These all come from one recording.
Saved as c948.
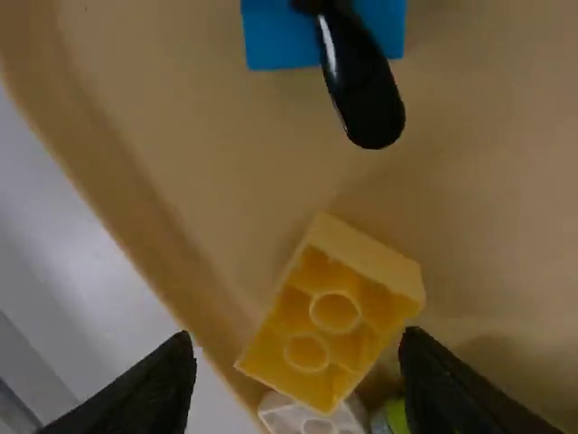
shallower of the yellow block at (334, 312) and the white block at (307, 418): the yellow block
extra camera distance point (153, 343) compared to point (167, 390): 66 millimetres
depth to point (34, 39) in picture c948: 103 millimetres
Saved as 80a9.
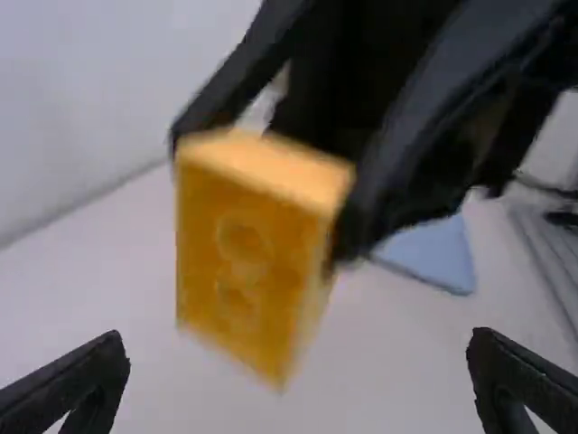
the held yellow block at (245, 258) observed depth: 62 millimetres
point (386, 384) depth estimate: 354 millimetres
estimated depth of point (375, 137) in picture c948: 70 millimetres
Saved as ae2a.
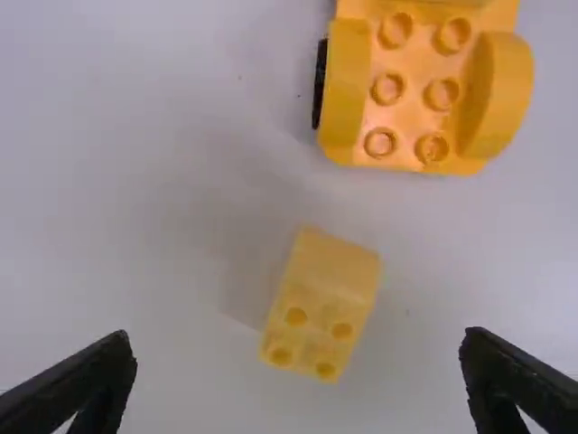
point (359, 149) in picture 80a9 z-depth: 132 millimetres
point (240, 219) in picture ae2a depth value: 138 millimetres
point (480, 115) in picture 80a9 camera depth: 101 millimetres
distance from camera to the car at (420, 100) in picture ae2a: 105 millimetres
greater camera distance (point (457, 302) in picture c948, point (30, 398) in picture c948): point (30, 398) in picture c948
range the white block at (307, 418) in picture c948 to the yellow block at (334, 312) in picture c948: 49 millimetres
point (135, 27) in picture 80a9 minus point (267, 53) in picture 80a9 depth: 403 millimetres
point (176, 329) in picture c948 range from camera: 137 millimetres
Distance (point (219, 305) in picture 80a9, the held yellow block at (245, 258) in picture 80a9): 13 millimetres
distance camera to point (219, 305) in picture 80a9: 68 millimetres
